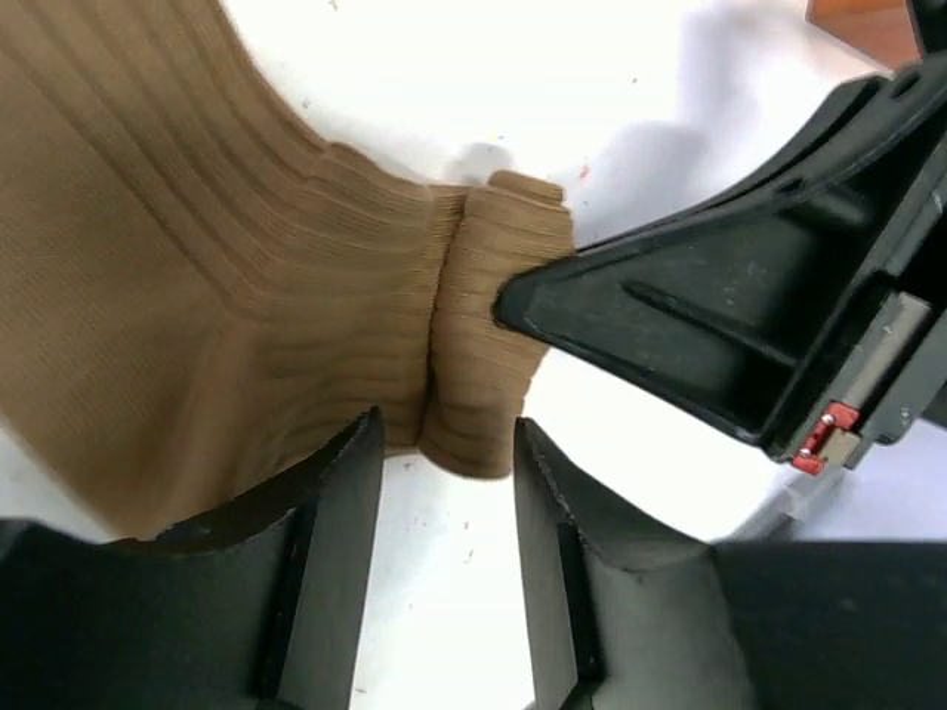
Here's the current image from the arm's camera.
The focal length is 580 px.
**Lateral offset, tool tip to the tan sock at (514, 230)?**
That's 1.7 centimetres to the right.

**In the approach direction, what's the distance between the fingertips and the tan sock at (514, 230)?**
The tan sock at (514, 230): 4.5 centimetres.

